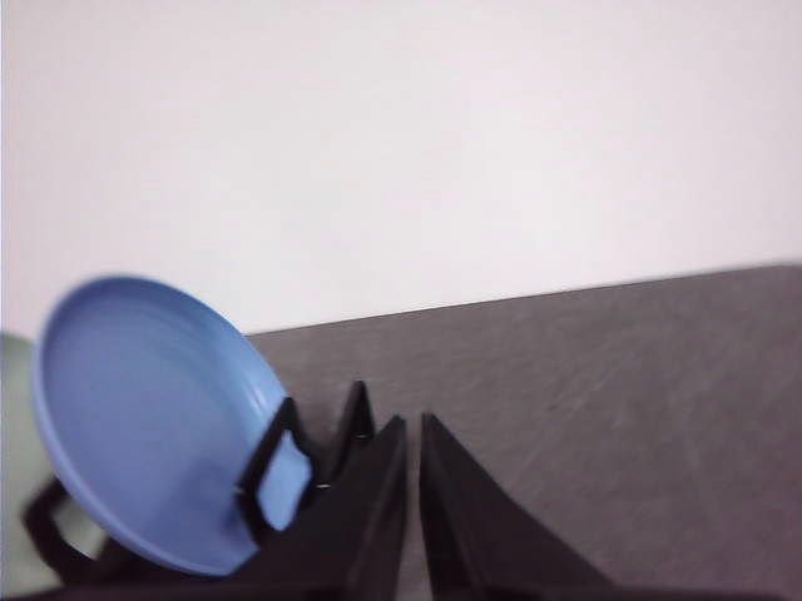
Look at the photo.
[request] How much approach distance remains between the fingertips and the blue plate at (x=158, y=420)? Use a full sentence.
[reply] Only counting the approach direction, the blue plate at (x=158, y=420) is forward of the fingertip plane by 20.5 centimeters.
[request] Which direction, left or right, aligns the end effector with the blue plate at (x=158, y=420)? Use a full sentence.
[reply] To reach the blue plate at (x=158, y=420), the hand has to go left.
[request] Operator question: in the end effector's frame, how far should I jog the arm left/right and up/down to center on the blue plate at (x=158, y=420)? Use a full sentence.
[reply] To center the blue plate at (x=158, y=420) on the tool axis, the gripper moves 16.1 centimeters left and 13.1 centimeters down.
